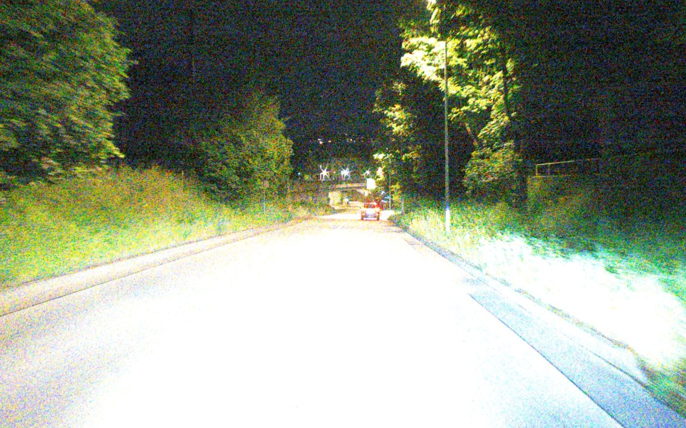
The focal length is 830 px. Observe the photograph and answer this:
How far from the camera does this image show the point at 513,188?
2541 centimetres

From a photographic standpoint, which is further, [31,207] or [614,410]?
[31,207]

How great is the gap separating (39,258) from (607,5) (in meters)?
11.9

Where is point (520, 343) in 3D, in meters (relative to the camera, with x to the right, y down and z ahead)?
(1.95, 1.35, 9.04)

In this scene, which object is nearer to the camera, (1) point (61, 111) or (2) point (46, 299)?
(2) point (46, 299)

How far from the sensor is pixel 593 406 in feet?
20.3

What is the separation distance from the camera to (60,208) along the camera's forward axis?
21.3 m

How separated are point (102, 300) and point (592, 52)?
10105 millimetres

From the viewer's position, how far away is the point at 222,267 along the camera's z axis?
1895 cm

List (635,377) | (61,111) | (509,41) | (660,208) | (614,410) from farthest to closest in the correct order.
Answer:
1. (509,41)
2. (61,111)
3. (660,208)
4. (635,377)
5. (614,410)

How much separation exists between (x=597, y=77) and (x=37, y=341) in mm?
11993

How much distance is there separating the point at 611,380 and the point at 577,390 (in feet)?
1.55

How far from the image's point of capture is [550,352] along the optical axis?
8412mm

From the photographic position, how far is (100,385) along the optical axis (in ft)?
22.8

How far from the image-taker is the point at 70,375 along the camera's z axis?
7303 mm

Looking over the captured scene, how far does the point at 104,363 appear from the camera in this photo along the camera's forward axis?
786 cm

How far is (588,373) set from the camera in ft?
24.4

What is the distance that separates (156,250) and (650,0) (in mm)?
13296

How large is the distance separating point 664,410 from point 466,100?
94.5 feet

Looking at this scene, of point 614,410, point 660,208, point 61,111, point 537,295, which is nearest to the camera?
point 614,410

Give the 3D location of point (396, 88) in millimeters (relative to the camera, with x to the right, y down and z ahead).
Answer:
(3272, -7345, 50458)

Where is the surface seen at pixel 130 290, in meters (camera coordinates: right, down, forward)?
(-3.54, 1.22, 14.03)
